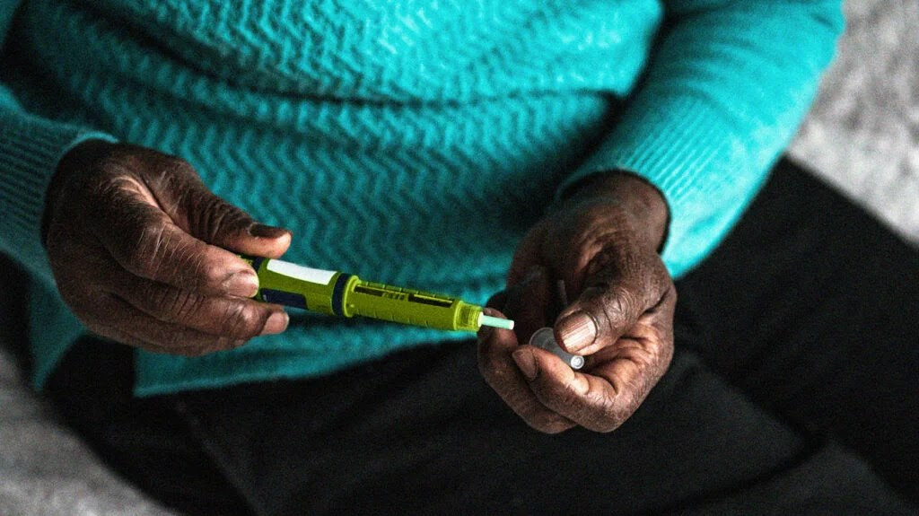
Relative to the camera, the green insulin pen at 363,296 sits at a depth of 555 millimeters.
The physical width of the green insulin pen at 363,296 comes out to 15 millimeters.
